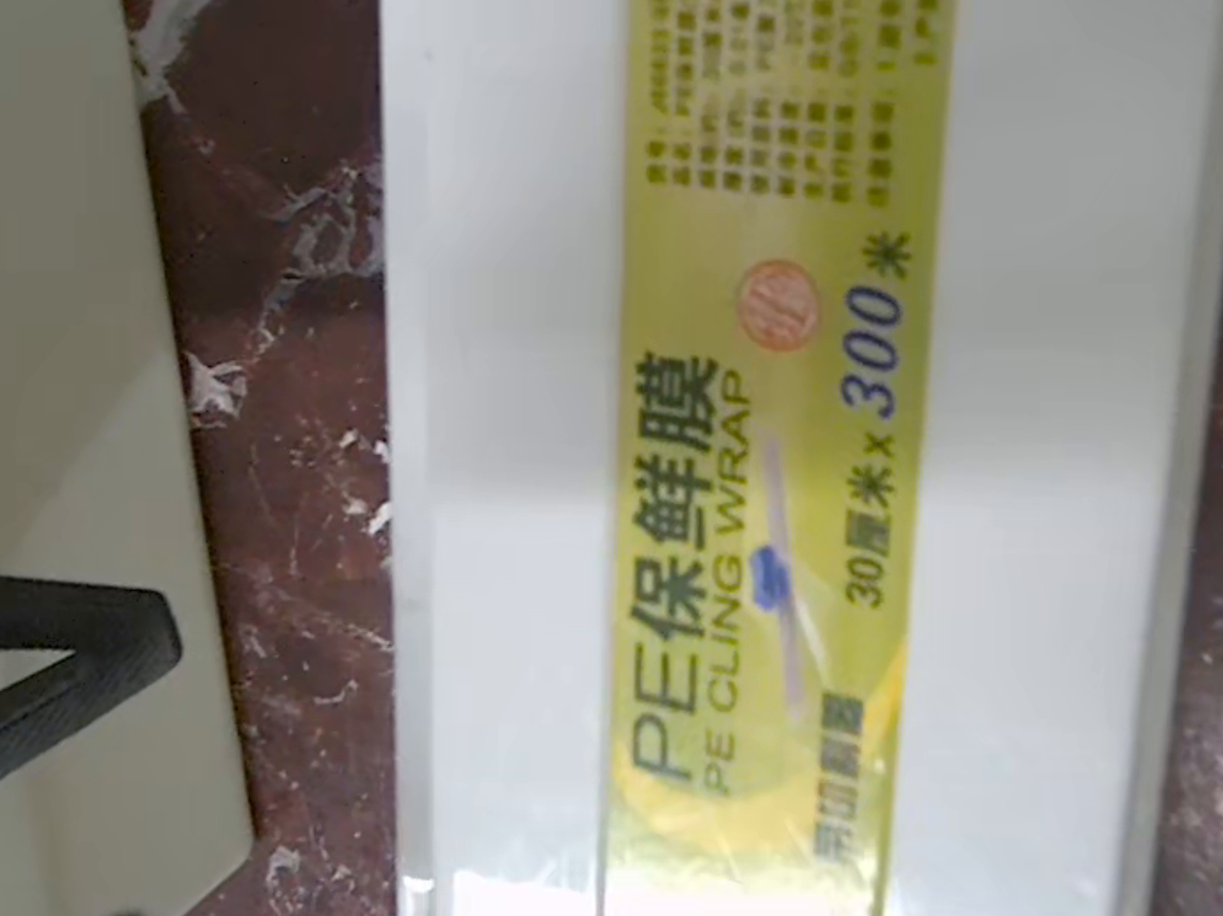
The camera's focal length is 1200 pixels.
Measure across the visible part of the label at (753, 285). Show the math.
Actual size: about 3.0 cm
Opposite edges: (625, 278), (931, 296)
Size in the image = sqrt((931 - 625)^2 + (296 - 278)^2) = 307 px
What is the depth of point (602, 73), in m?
0.114
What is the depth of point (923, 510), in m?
0.110
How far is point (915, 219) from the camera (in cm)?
10.5
